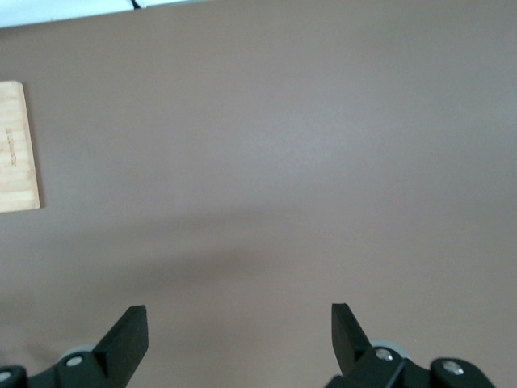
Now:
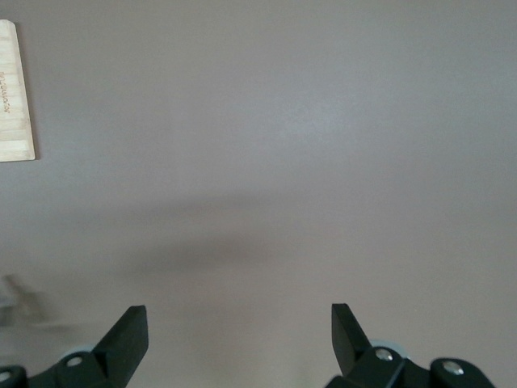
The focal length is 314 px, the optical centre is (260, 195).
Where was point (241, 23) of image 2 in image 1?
[232, 73]
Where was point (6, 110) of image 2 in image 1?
[13, 163]
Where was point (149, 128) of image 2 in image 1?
[148, 174]
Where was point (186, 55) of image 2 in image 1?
[181, 104]
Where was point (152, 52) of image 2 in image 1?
[150, 103]
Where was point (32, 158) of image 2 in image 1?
[37, 206]
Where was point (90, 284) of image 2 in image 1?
[94, 327]
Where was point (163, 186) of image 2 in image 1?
[164, 228]
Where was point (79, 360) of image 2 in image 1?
on the gripper
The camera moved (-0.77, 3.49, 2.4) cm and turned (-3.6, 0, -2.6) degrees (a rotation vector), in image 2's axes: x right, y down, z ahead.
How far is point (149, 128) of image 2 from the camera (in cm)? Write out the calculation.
Same point in image 1: (148, 174)
Lens distortion: small
With the camera's turn undone = (148, 174) rotated by (3.6, 0, 2.6) degrees = (149, 149)
Parallax in y = 149 − 128 = 21 px
Pixels from centre = 149 − 195 = -46 px
Depth = (focal length × move down − pixels from centre × move ahead) ÷ parallax = (314 × 3.49 − (-46) × 2.4) ÷ 21 = (1095.86 − (-110.4)) ÷ 21 = 1206.26 ÷ 21 = 57.4 cm
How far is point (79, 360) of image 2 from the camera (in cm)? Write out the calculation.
Same point in image 1: it moves with the camera, so can't triangulate
Depth by eye ≈ 10.5 cm
